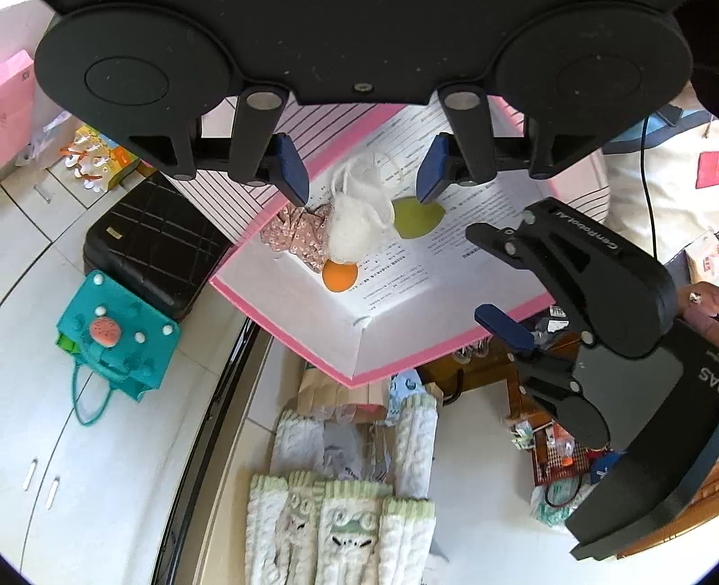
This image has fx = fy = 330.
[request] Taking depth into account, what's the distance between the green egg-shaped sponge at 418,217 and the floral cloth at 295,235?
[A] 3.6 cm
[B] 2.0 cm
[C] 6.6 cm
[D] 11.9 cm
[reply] D
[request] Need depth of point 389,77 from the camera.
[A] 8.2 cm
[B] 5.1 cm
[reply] B
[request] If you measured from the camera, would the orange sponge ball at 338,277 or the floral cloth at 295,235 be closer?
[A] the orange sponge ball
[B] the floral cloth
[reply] B
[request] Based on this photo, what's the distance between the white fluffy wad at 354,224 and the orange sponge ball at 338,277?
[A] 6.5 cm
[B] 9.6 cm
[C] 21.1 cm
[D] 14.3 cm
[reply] B
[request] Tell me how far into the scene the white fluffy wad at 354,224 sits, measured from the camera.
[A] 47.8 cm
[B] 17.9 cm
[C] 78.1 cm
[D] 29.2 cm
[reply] D
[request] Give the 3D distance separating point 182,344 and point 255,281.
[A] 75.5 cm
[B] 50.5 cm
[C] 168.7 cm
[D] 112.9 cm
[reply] A
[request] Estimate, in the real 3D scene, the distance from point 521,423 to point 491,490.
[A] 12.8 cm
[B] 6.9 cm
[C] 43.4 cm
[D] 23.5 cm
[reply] C
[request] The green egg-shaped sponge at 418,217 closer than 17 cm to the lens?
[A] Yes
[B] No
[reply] B
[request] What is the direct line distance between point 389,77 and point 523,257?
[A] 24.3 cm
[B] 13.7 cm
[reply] B
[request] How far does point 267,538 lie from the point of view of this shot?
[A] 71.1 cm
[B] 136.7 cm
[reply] A
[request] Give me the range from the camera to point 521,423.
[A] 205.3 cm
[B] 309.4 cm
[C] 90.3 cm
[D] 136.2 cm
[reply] C
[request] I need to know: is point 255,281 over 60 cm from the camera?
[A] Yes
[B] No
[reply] B
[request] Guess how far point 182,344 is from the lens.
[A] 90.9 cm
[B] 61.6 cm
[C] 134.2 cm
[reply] A
